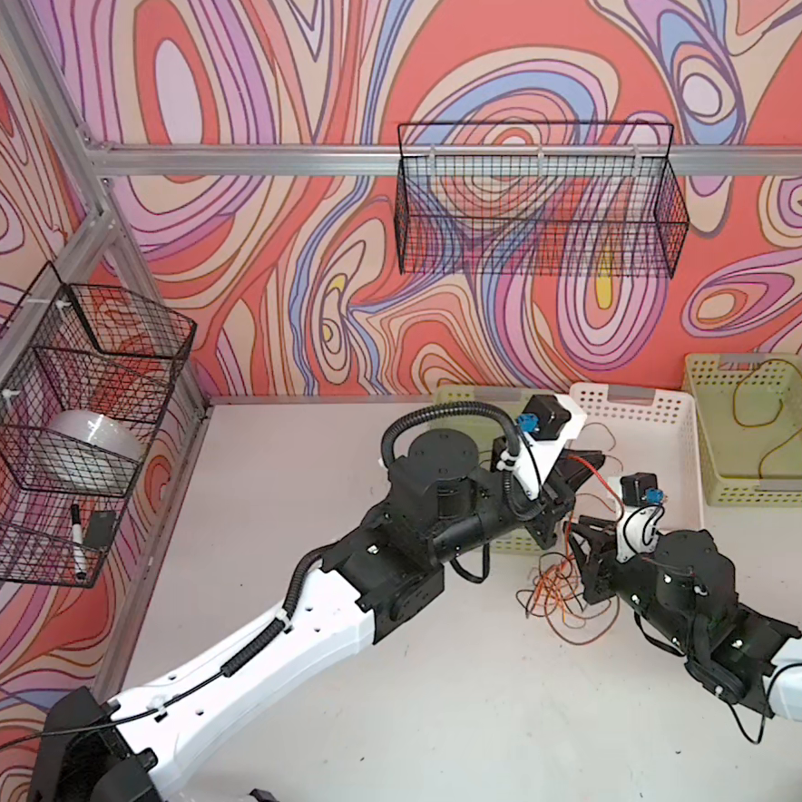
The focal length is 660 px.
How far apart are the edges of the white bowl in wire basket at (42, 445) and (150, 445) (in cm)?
10.2
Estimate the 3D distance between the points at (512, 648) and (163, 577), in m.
0.534
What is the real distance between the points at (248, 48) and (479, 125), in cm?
30.8
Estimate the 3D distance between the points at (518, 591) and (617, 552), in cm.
22.7
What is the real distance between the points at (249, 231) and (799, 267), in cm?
88.3
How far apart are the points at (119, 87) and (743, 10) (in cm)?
80.2
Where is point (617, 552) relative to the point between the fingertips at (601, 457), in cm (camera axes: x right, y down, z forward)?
2.2, 10.0, 3.4
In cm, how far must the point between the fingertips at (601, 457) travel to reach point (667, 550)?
11.3
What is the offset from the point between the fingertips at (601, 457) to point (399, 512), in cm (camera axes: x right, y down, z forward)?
-18.8, 4.6, -12.0
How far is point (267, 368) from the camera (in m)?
1.224
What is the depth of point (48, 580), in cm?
69.2
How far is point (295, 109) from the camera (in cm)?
89.6
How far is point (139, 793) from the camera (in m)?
0.387
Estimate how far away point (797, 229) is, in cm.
104.8
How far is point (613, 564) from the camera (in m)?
0.710
